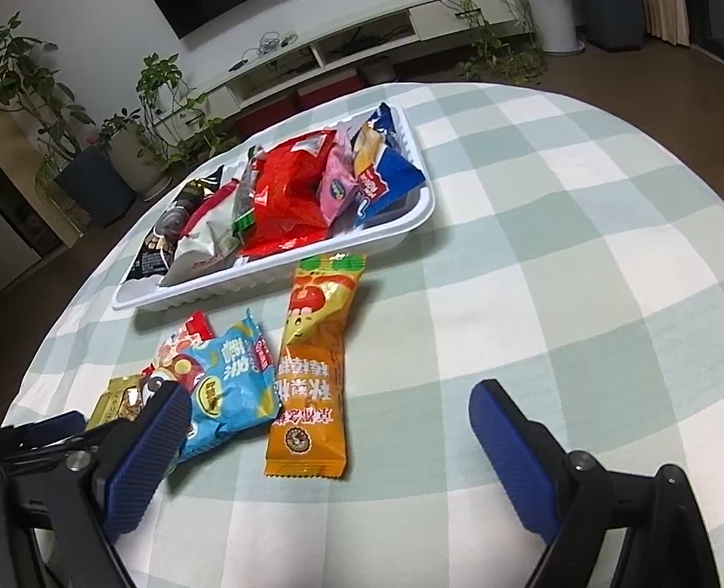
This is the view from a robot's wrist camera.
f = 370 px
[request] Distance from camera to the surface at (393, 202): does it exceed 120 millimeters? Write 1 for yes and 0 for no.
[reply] 1
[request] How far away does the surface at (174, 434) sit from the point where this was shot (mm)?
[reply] Approximately 95 millimeters.
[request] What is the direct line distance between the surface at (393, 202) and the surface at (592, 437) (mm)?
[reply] Approximately 188 millimeters.
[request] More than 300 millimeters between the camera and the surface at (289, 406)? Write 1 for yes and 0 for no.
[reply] 0
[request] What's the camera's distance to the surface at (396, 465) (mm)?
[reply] Approximately 156 millimeters.
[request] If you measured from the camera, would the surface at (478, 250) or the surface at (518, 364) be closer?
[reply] The surface at (518, 364).
